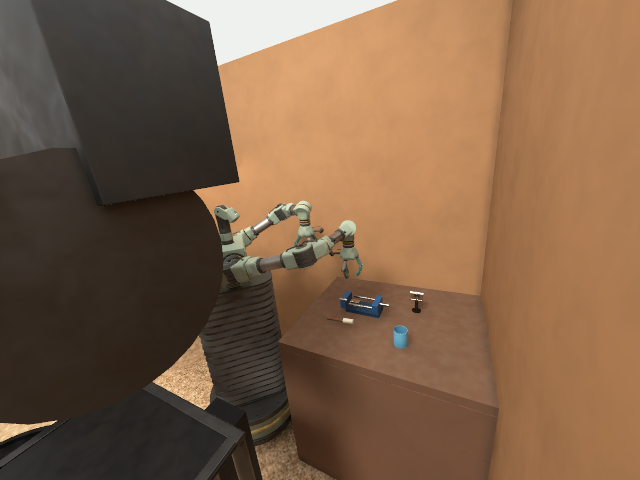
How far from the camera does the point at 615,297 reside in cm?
27.7

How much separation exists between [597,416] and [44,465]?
121.0 centimetres

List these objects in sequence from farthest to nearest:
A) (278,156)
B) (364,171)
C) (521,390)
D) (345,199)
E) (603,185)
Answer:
(278,156), (345,199), (364,171), (521,390), (603,185)

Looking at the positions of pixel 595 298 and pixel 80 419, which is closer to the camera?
pixel 595 298

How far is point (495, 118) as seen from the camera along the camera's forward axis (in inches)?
45.37

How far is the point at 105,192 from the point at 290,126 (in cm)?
139.2

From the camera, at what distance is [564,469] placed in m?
0.36

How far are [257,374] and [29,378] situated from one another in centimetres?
126.1

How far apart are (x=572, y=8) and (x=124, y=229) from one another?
86.6 cm

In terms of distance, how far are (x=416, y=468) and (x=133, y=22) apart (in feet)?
5.21

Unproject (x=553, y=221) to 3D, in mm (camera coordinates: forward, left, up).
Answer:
(460, -423, 34)

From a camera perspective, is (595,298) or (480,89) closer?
(595,298)

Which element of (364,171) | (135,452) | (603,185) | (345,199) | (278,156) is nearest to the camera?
(603,185)

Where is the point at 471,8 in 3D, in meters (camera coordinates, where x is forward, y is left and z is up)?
(1.075, -0.642, 0.981)

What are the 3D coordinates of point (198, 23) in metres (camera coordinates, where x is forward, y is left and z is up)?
(0.523, 0.250, 0.446)

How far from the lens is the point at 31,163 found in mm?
342

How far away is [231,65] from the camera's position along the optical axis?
1.68 metres

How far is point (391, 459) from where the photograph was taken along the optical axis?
1080 millimetres

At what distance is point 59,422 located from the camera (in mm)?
803

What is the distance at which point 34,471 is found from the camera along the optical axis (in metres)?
0.68

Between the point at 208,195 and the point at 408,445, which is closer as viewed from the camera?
the point at 408,445

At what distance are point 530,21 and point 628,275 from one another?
0.84 m

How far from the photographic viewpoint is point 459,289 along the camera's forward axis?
1.46 metres
